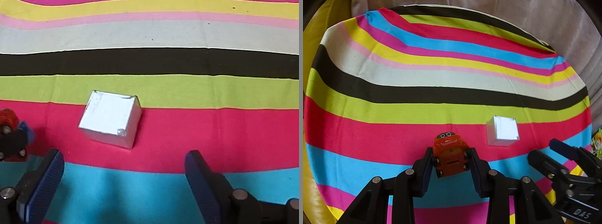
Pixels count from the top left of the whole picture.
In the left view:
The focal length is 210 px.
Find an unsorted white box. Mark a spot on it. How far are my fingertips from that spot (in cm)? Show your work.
Where the fingertips would meet: pixel (126, 153), depth ≈ 12.9 cm
Unsorted white box: pixel (109, 119), depth ≈ 17.7 cm
Forward = object depth - fingertip depth = 17.7 - 12.9 = 4.8 cm
Right of the fingertips ≈ -1.4 cm
Down from the fingertips ≈ -1.7 cm
Total distance = √(forward² + right² + down²) = √(4.8² + (-1.4)² + (-1.7)²) = 5.3 cm
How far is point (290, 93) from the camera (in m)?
0.189
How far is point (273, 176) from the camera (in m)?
0.150
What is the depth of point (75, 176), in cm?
18.9
